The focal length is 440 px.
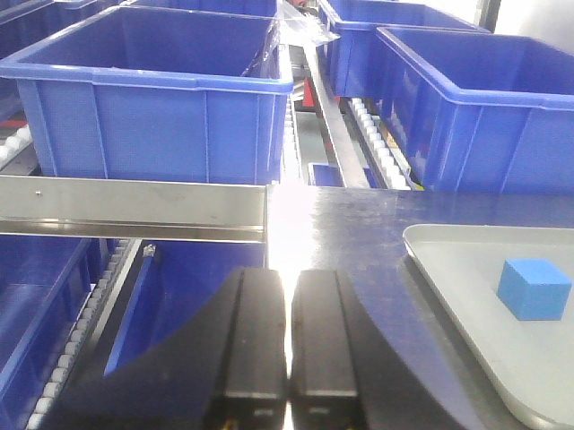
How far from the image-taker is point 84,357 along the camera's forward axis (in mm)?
984

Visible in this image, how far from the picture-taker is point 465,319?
1.142 feet

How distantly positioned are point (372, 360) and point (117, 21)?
0.87 metres

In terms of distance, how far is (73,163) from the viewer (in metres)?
0.59

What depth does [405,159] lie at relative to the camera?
72.1cm

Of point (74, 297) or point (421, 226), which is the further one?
point (74, 297)

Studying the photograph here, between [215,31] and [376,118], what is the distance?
0.35m

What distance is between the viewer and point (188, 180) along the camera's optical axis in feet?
1.99

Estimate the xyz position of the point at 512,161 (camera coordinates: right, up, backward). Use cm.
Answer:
(31.0, 4.0, -58.7)

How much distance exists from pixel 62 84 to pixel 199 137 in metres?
0.17

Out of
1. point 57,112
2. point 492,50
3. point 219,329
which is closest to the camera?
point 219,329

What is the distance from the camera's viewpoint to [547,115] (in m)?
0.56

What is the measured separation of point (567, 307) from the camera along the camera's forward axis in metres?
0.37

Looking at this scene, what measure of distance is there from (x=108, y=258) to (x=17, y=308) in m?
0.27

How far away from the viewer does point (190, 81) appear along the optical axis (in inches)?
20.63

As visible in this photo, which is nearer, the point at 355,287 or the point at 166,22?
the point at 355,287

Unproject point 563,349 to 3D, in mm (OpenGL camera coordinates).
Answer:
(212, -116, -328)

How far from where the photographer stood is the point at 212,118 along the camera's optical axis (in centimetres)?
55.6

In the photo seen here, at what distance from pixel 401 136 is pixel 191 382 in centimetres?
72.6

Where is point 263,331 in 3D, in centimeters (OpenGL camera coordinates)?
(-0.3, -3.0, -9.7)

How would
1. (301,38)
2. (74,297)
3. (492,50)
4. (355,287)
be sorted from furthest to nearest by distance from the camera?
1. (74,297)
2. (492,50)
3. (301,38)
4. (355,287)

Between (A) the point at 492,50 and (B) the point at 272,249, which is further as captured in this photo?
(A) the point at 492,50

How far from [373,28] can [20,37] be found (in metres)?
0.73
